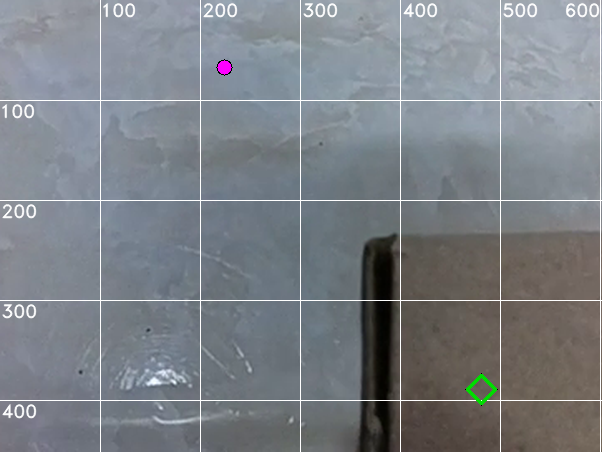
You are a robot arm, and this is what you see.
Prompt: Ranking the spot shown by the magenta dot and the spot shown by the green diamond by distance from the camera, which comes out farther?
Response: The spot shown by the magenta dot

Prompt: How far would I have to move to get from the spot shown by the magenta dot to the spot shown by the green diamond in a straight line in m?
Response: 0.165 meters

